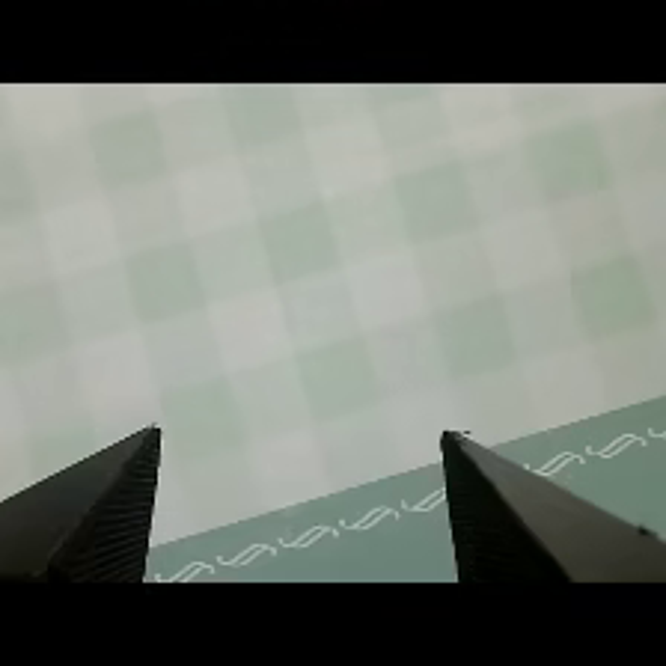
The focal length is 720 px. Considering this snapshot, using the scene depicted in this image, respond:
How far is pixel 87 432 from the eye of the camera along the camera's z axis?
393 mm

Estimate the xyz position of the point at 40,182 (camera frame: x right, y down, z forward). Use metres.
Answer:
(-0.152, -0.091, 0.402)

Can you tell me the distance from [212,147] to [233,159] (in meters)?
0.01

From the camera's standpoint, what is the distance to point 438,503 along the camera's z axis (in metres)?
0.39

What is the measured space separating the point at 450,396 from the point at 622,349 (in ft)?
0.32

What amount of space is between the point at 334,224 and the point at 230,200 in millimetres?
60

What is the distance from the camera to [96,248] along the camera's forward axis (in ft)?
1.31

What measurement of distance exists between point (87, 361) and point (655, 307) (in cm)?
31.3

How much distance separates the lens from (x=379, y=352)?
1.286ft

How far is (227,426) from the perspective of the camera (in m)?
0.39

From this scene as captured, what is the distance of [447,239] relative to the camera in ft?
1.29

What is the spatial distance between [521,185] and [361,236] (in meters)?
0.09

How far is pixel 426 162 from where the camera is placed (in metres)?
0.40

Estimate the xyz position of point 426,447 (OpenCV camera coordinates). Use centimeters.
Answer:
(6.3, 5.6, 38.9)

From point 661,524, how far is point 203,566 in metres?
0.25

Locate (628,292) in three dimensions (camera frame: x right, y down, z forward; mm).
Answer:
(174, -28, 390)

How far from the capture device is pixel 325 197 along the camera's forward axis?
39.7 centimetres

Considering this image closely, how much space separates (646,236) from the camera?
1.282 ft
